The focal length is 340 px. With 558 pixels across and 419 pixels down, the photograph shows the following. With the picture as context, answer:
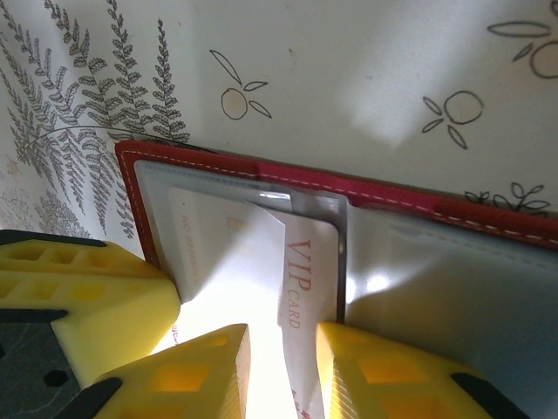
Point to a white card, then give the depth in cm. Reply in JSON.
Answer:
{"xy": [301, 297], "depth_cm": 9.2}

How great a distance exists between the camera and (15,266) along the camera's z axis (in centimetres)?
11.0

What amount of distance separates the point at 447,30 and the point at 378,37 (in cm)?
1.1

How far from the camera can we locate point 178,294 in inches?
5.09

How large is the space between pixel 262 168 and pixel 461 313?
0.054 meters

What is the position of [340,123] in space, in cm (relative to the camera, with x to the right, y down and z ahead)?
(1.2, -1.8, 7.1)

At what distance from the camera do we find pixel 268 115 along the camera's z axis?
81 mm

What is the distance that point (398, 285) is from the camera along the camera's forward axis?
7.3cm

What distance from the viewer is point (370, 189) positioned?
7.1 centimetres

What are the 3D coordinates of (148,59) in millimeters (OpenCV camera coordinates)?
(-38, -43, 98)

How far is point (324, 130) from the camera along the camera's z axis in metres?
0.074

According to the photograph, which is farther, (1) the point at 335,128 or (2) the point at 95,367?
(2) the point at 95,367

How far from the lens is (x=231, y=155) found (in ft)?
0.308

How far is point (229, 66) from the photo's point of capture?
0.269ft

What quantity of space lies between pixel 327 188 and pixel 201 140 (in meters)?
0.042

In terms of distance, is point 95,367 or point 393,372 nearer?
point 393,372

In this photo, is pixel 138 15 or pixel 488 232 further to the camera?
pixel 138 15

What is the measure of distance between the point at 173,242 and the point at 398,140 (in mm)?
81
